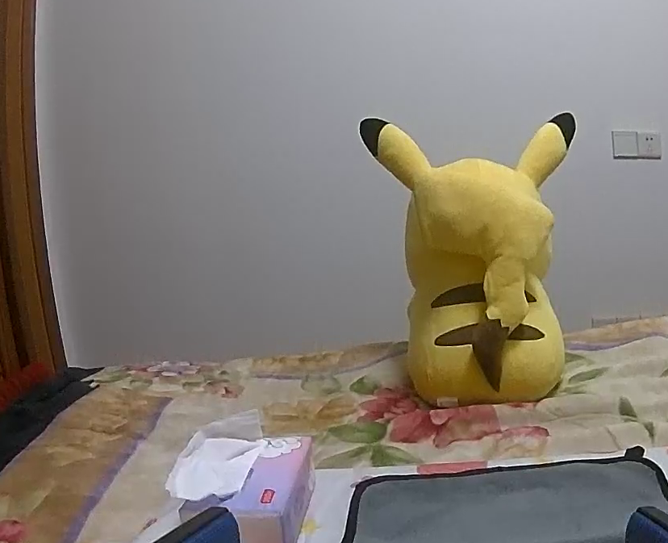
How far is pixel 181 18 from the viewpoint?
1822 millimetres

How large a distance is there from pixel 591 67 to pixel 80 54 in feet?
5.535

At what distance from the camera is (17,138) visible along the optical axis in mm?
1780

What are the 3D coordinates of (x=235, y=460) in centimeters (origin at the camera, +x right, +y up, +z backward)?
(-9.3, -16.9, -52.7)

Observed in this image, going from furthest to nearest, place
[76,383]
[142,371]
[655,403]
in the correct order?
[142,371], [76,383], [655,403]

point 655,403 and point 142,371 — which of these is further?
point 142,371

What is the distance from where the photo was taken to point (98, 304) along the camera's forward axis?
1.973 meters

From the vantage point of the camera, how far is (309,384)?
1017mm

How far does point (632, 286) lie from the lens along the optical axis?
1781 millimetres

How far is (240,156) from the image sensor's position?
73.24 inches

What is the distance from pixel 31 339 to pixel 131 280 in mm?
996

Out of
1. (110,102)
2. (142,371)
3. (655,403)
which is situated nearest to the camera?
(655,403)

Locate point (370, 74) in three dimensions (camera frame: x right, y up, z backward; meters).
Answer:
(0.095, 0.611, -1.792)

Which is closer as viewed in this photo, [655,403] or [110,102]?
[655,403]

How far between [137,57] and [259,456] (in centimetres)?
169.6

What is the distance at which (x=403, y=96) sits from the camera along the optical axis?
70.56 inches

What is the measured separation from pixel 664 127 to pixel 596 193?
13.09 inches

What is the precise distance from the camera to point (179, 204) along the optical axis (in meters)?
1.898

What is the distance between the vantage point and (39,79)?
1.896m

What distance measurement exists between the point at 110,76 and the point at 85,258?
2.028 feet

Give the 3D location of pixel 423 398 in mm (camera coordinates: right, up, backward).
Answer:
(133, -190, -884)

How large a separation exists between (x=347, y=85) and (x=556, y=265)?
861 millimetres
